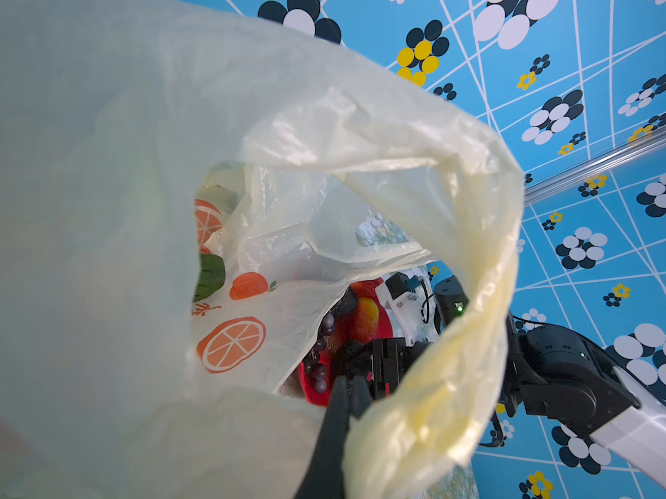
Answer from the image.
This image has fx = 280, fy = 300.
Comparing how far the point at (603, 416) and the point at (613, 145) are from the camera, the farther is the point at (613, 145).
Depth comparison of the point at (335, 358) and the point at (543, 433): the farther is the point at (543, 433).
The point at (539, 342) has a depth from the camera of 27.6 centimeters.
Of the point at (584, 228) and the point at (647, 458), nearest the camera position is the point at (647, 458).
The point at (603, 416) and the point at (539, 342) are 6.8 centimeters apart.
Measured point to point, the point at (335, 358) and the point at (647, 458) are 32.6 centimeters apart.
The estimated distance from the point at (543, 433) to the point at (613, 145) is 71.8 centimeters.
